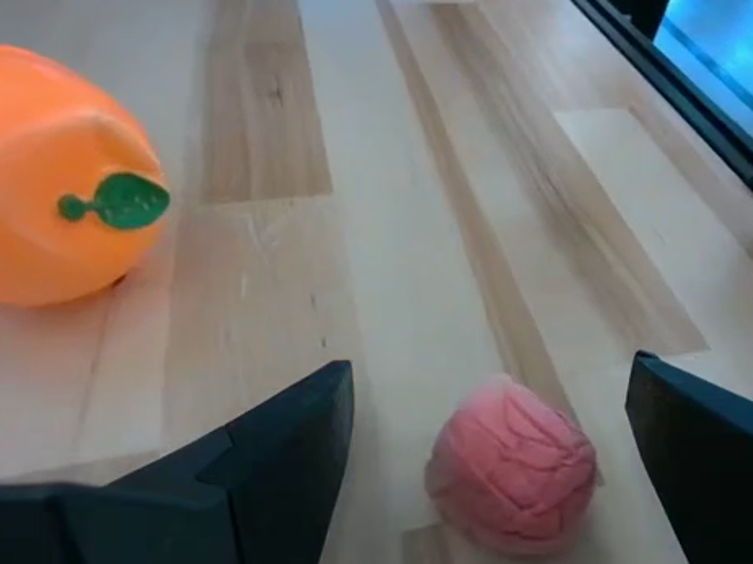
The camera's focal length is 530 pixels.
> How big is the gap between the gripper tips and the orange toy fruit near (39, 199) in centimeters? Return JSON.
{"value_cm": 10}
> What tool-frame translation puts the tip on the small pink crinkled toy near (510, 468) in centimeters? Return JSON. Positive means right and up and forward.
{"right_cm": 0, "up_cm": 0, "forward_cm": -2}
